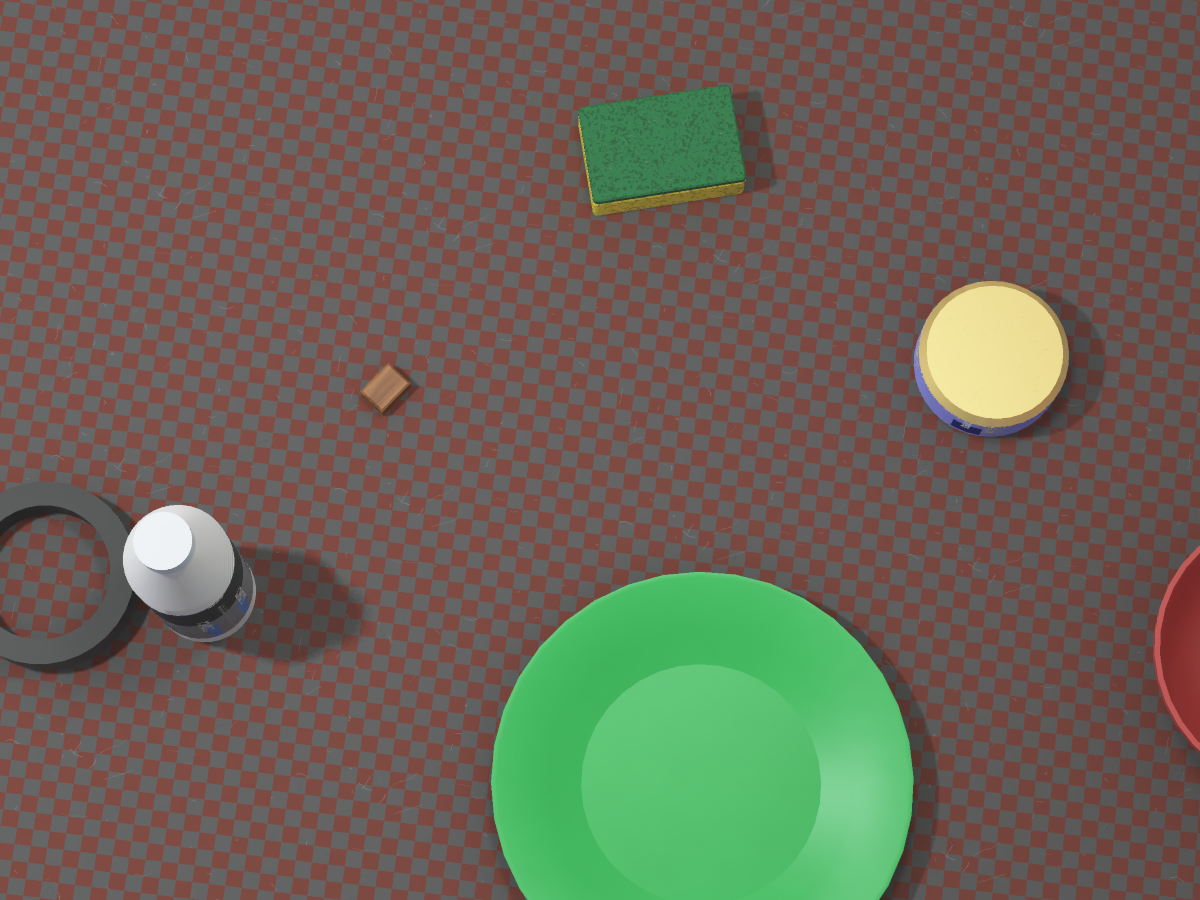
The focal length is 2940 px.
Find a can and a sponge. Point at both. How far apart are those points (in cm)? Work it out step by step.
Can: pixel (991, 358), depth ≈ 165.6 cm
Sponge: pixel (661, 150), depth ≈ 168.4 cm
Difference across the image ≈ 22.1 cm
Depth difference = 168.4 - 165.6 = 2.8 cm
Straight-line distance = √(difference across the image² + depth difference²) = √(22.1² + 2.8²) = 22.3 cm
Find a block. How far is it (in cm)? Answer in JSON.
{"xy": [385, 389], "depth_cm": 167.5}
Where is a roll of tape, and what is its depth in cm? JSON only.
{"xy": [117, 591], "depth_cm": 163.9}
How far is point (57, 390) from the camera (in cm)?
168.6
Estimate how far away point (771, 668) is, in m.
1.648
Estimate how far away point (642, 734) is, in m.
1.643
